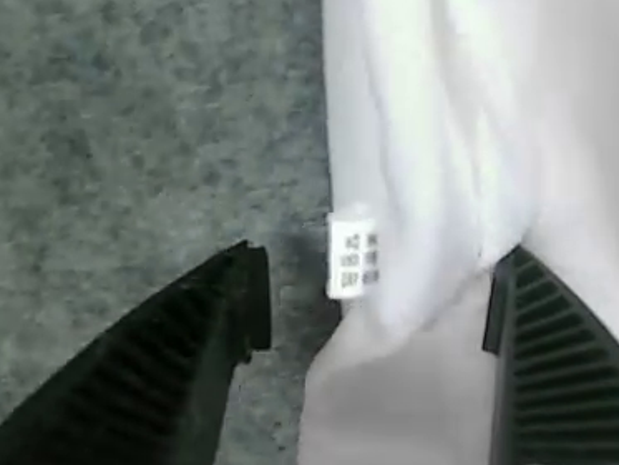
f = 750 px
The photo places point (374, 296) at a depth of 12.3 centimeters.
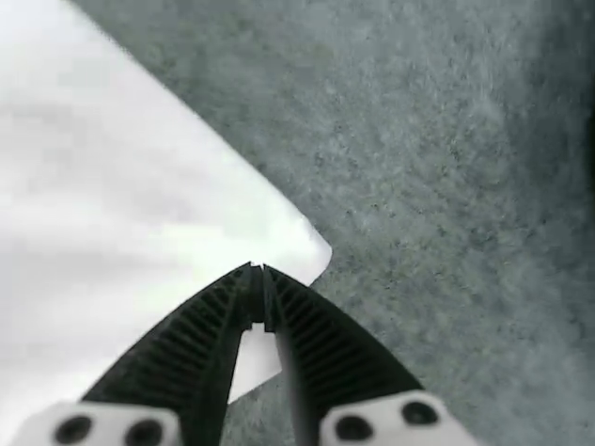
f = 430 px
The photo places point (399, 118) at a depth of 17.2 centimeters.
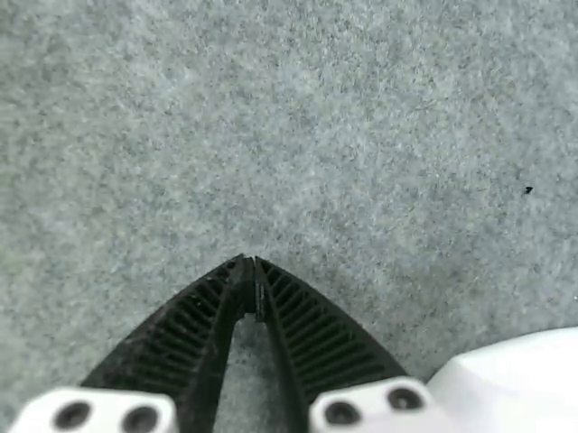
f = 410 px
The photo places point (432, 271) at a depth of 14.8 centimeters.
